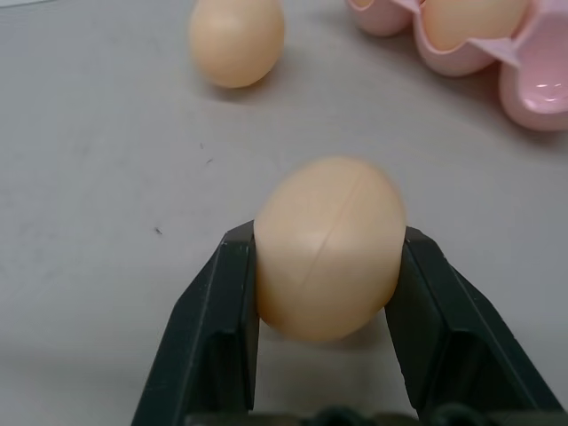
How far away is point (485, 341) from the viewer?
0.204 feet

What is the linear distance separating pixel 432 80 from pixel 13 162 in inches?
7.23

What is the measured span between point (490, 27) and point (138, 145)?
0.484 feet

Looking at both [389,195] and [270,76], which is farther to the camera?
[270,76]

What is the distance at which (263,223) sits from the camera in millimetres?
84

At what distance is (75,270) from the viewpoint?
0.110 metres

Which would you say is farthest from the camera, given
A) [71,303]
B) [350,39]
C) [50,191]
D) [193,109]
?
[350,39]

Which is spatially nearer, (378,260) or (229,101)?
(378,260)

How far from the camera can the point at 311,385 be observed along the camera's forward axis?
82 millimetres

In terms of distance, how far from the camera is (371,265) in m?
0.076

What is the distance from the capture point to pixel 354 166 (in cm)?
8.7

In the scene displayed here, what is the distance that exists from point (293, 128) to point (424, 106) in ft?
0.203

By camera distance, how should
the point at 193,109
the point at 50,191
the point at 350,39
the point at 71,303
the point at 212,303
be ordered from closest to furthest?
the point at 212,303 → the point at 71,303 → the point at 50,191 → the point at 193,109 → the point at 350,39

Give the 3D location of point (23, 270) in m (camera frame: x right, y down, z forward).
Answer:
(-0.082, 0.018, 0.109)

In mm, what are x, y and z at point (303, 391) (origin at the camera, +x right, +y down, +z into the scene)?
(4, 42, 81)

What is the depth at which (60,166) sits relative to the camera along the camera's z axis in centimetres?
13.2

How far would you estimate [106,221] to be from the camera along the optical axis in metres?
0.120

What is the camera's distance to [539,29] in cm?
14.2

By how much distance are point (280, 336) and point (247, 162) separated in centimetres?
7.1

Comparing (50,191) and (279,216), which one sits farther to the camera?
(50,191)

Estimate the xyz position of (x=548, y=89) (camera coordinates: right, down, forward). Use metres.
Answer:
(0.111, -0.053, 0.145)

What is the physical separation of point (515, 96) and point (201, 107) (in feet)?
0.419

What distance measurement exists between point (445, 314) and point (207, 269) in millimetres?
48
